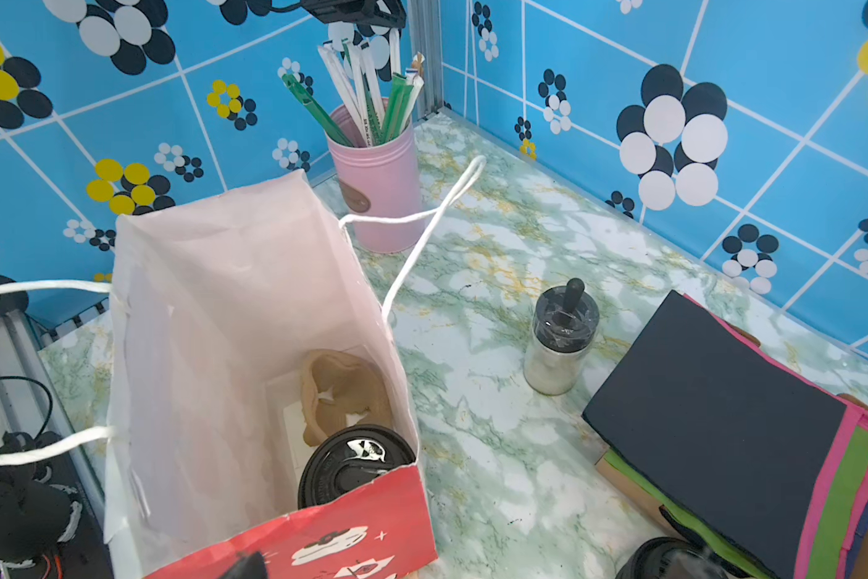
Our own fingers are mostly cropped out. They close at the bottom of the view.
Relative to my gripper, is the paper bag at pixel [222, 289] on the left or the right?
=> Left.
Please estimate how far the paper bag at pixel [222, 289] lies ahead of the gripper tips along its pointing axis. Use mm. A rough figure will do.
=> Approx. 240 mm.
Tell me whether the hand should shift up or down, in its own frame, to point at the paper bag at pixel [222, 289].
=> Down.
